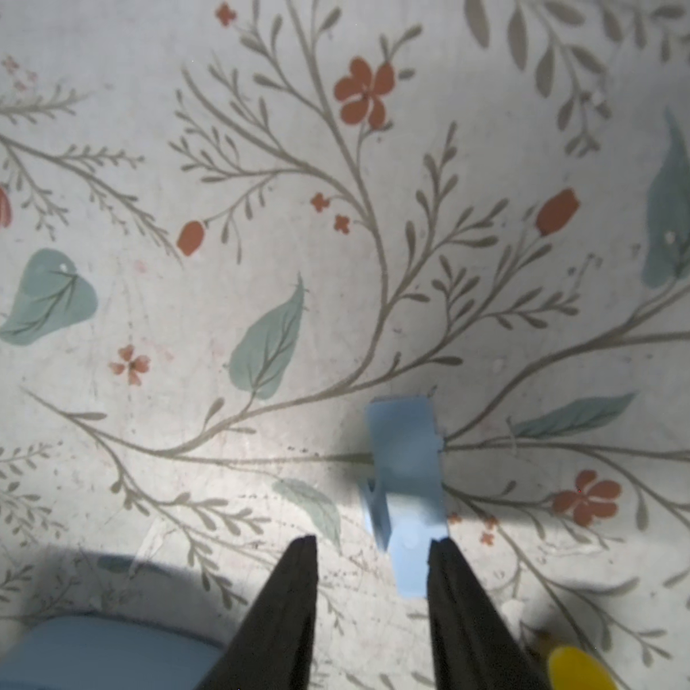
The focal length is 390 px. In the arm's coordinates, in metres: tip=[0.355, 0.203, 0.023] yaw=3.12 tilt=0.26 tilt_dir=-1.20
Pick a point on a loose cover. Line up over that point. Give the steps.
Loose cover: pixel (405, 455)
Spot straight below the gripper: (384, 514)
Gap right in the picture ≈ 0.006 m
Gap up in the picture ≈ 0.018 m
Picture right, in the arm's axes = (cos(yaw), sin(yaw)) = (cos(3.12), sin(3.12)) = (-1.000, 0.022)
Picture up, in the arm's axes = (-sin(yaw), cos(yaw)) = (-0.022, -1.000)
Move = gap right × picture right + gap up × picture up = 0.006 × (-1.000, 0.022) + 0.018 × (-0.022, -1.000) = (-0.006, -0.018) m
Goal = tip + move = (0.355, 0.203) + (-0.006, -0.018) = (0.349, 0.185) m
Distance to move = √((-0.006)² + (-0.018)²) = 0.019 m
Lined up to begin with (within 0.02 m)? 0.019 < 0.02, so yes
